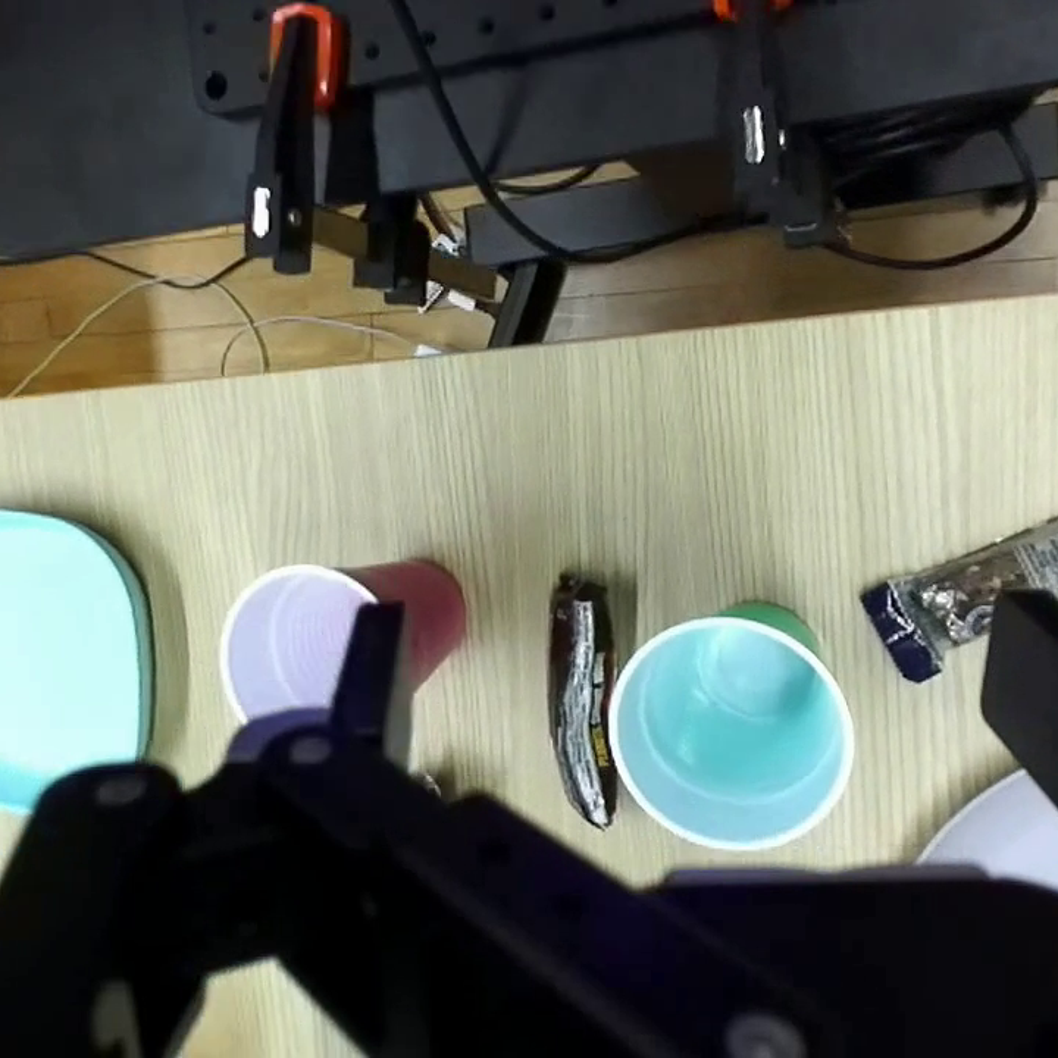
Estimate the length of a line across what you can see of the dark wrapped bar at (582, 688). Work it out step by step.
Real size ≈ 12.3 cm
Edges: (581, 573), (584, 818)
Size in pixels = √((584 − 581)² + (818 − 573)²) = 245 px
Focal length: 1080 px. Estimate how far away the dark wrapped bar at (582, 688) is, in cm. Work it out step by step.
Distance = focal length × real size / size in pixels = 1080 × 12.3 / 245 = 54.2 cm
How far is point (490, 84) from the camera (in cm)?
43.5
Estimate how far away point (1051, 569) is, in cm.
46.8
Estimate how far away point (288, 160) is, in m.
0.413
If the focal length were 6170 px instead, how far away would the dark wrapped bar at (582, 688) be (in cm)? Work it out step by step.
Distance = focal length × real size / size in pixels = 6170 × 12.3 / 245 = 309.8 cm
